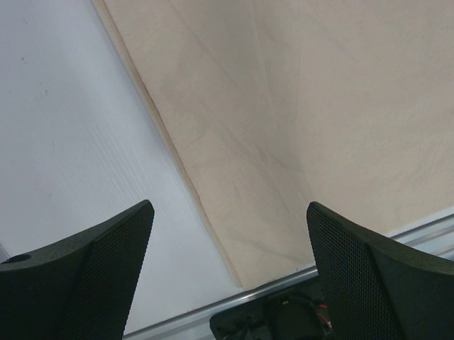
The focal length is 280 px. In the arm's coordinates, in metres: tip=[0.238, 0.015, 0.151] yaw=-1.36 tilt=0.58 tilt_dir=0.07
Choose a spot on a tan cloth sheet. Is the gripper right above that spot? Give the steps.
Tan cloth sheet: at (292, 103)
Where the gripper would land: (219, 153)
Error right in the image: about 0.073 m
Error up in the image: about 0.050 m
Image right, in the arm's axes = (cos(yaw), sin(yaw)) = (cos(-1.36), sin(-1.36)) = (0.209, -0.978)
Image up, in the arm's axes = (-sin(yaw), cos(yaw)) = (0.978, 0.209)
Move = error right * image right + error up * image up = 0.073 * (0.209, -0.978) + 0.050 * (0.978, 0.209) = (0.064, -0.061) m
Target = tip + move = (0.238, 0.015) + (0.064, -0.061) = (0.302, -0.046) m
Distance to move = sqrt(0.064^2 + (-0.061)^2) = 0.088 m
Lined up (within 0.02 m)? 0.088 >= 0.02, so no
